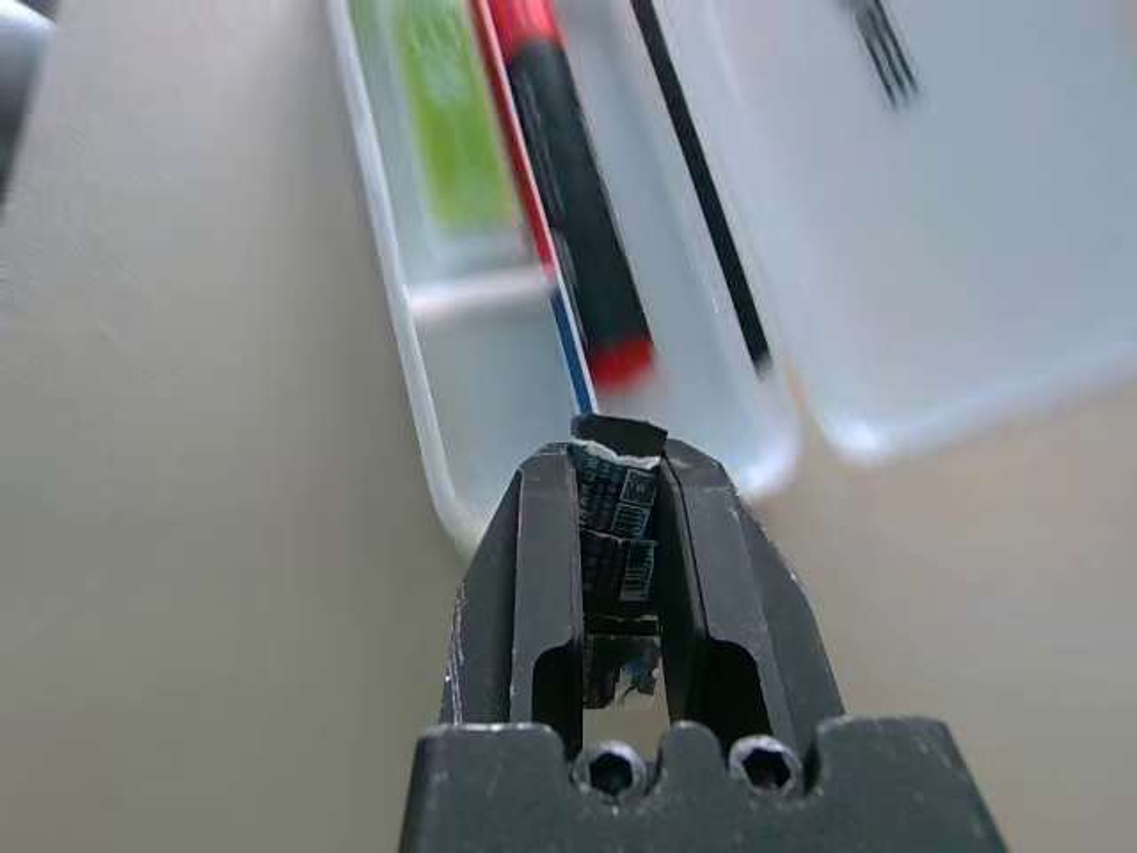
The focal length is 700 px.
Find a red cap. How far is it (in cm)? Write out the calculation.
Pixel: (622, 363)
Opposite edges: (591, 369), (652, 357)
Span in pixels = sqrt((652 - 591)^2 + (369 - 357)^2) = 62 px
True span: about 1.5 cm
Depth = focal length * true span / span in pixels = 700 * 1.5 / 62 = 16.9 cm
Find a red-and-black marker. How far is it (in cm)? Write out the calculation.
Pixel: (574, 199)
Opposite edges: (540, 197), (601, 180)
Span in pixels = sqrt((601 - 540)^2 + (197 - 180)^2) = 63 px
True span: about 1.6 cm
Depth = focal length * true span / span in pixels = 700 * 1.6 / 63 = 17.8 cm
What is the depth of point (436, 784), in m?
0.057
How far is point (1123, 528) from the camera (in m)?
0.193
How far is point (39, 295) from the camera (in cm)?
15.7
